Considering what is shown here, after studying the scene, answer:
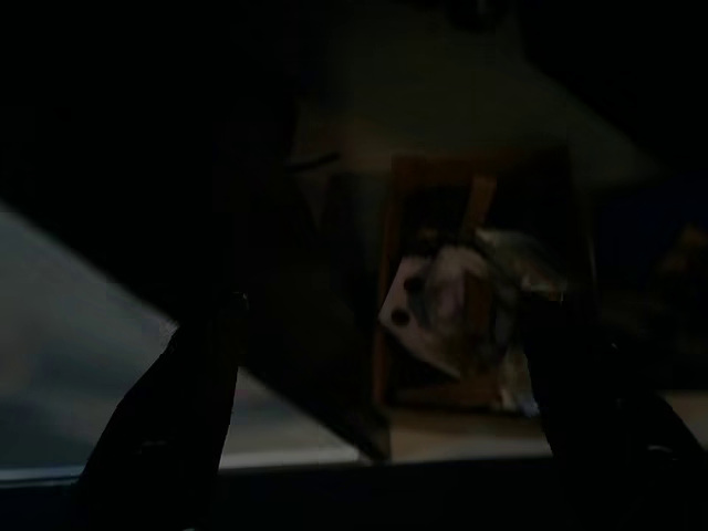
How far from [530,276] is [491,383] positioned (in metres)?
0.16

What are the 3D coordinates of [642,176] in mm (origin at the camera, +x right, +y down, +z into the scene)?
(546, -171, 828)

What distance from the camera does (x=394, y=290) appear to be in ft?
2.14

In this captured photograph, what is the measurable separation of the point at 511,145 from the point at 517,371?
1.709 ft

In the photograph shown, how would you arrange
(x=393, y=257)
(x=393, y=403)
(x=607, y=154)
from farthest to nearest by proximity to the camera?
(x=607, y=154), (x=393, y=257), (x=393, y=403)

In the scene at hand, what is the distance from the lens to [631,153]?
84.7 cm

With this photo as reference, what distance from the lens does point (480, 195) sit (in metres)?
0.70

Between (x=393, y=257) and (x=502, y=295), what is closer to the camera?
(x=502, y=295)

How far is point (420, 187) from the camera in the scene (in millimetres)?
798

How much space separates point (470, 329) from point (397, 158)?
12.90 inches

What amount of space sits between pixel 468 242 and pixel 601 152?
1.238 ft

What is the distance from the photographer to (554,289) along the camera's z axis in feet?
1.99

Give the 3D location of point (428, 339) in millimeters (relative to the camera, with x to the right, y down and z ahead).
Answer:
(105, 99, 617)

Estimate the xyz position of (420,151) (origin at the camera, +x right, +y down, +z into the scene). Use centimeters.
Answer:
(14.4, -24.2, 93.4)

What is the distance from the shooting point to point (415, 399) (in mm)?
599

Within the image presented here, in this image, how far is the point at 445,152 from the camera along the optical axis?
920mm

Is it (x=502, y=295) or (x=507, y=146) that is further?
(x=507, y=146)

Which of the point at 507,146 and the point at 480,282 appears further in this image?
the point at 507,146

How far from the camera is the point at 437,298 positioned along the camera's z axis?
23.82 inches

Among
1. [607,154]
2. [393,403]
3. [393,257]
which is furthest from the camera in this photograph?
[607,154]

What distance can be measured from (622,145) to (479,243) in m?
0.41

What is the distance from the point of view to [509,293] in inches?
23.81

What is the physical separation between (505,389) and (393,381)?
151 millimetres
